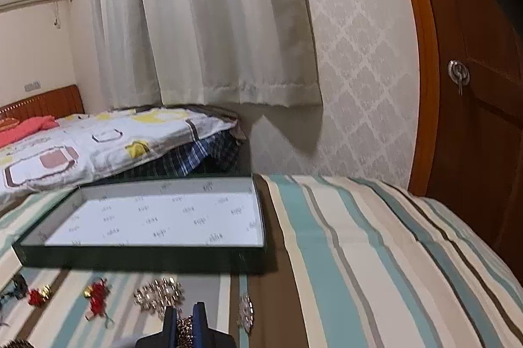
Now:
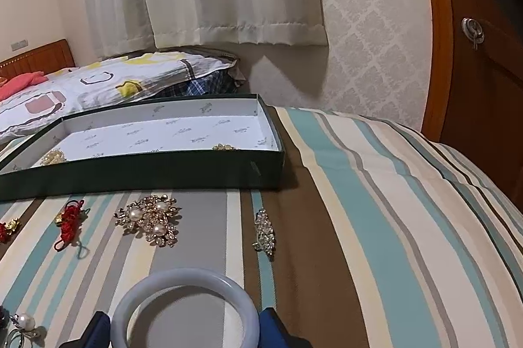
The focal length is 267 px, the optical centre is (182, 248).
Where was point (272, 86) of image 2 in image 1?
[271, 145]
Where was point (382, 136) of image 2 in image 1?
[363, 204]
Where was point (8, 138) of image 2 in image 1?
[25, 191]
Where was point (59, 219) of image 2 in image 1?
[88, 293]
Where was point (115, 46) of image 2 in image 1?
[124, 98]
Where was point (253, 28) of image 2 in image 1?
[253, 88]
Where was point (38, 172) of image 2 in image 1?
[65, 248]
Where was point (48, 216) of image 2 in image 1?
[76, 288]
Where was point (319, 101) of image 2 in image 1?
[314, 159]
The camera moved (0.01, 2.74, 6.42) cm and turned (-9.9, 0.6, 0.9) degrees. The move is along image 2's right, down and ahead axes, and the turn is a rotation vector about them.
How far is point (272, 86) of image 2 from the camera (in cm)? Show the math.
Same point in image 1: (271, 145)
Lens distortion: too large to triangulate
Depth by eye: about 80.7 cm
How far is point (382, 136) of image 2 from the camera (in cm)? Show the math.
Same point in image 1: (363, 204)
Lens distortion: too large to triangulate
Depth by eye: about 28.3 cm
